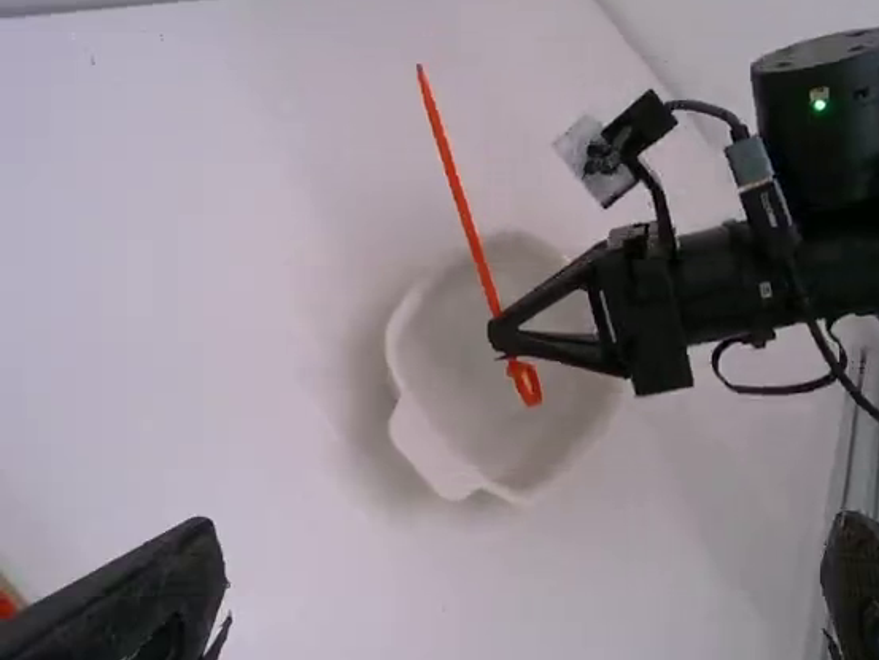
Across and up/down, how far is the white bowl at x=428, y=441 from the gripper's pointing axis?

5.0 cm to the left; 12.6 cm down.

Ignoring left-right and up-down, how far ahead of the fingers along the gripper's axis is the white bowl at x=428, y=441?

Approx. 19.4 cm.

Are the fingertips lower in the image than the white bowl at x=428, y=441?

Yes.

